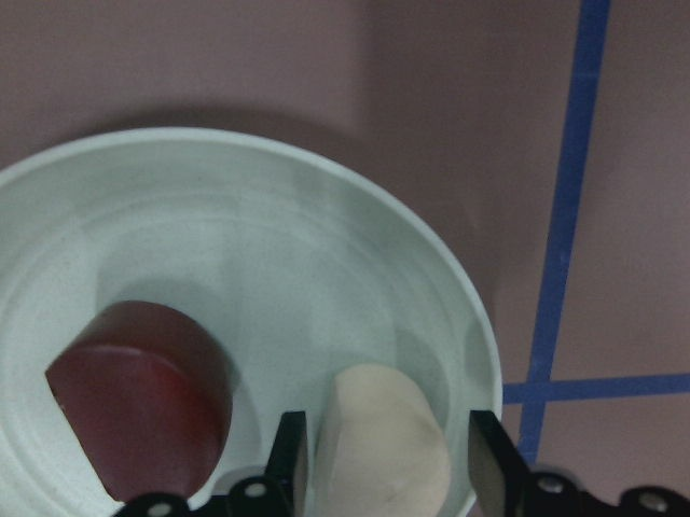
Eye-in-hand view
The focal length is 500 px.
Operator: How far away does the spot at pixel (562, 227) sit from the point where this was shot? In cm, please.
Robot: ~18.0cm
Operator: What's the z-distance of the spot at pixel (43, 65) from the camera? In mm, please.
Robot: ~145mm
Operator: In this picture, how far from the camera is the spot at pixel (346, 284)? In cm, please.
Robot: ~17.4cm
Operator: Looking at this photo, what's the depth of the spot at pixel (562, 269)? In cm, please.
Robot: ~18.5cm
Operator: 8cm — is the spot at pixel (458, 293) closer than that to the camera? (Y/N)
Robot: N
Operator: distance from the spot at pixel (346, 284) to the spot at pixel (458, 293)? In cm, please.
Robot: ~3.9cm
